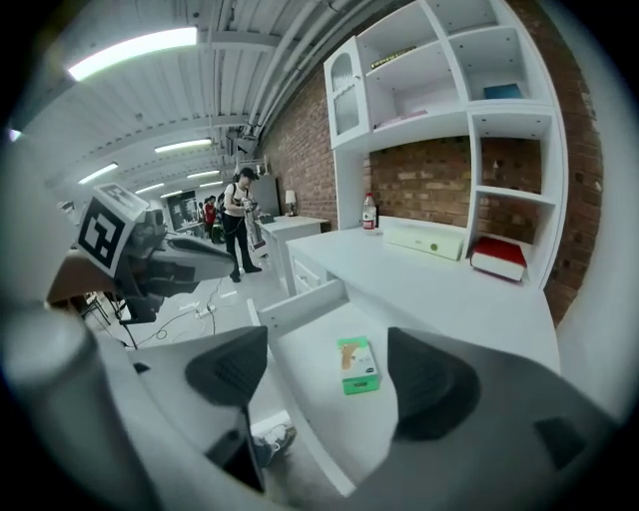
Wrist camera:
Input: I'd like the distance from the camera to the spot at (x=303, y=285).
Output: 76.1 centimeters
Input: distance camera the spot at (x=280, y=202)
Output: 280.9 centimeters
Input: what depth is the box at pixel (x=357, y=363) at
Output: 27.3 centimeters
